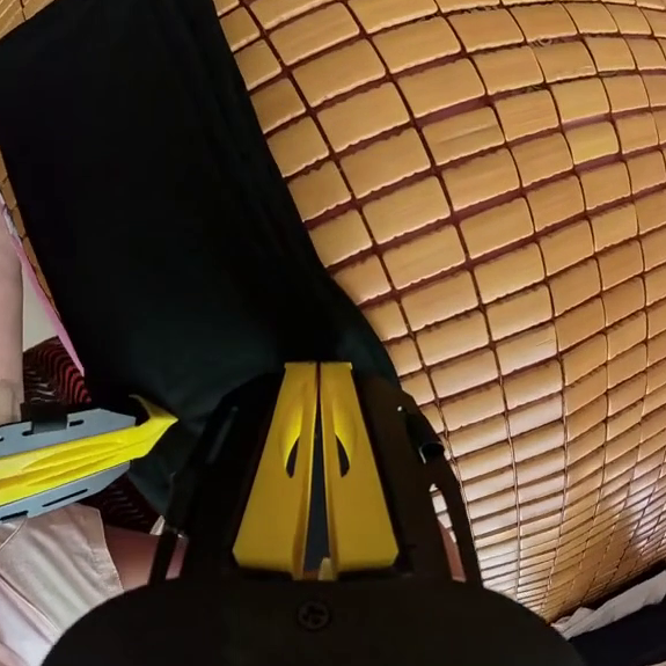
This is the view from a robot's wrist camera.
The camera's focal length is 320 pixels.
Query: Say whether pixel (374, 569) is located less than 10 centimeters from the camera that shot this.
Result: yes
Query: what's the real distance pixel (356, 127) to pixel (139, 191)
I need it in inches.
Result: approximately 4.7 inches
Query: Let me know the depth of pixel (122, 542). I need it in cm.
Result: approximately 33.5 centimeters
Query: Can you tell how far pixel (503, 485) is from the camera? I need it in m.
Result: approximately 0.222 meters
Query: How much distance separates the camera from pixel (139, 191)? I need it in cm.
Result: approximately 15.3 centimeters
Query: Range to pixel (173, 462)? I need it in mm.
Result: approximately 218 millimeters
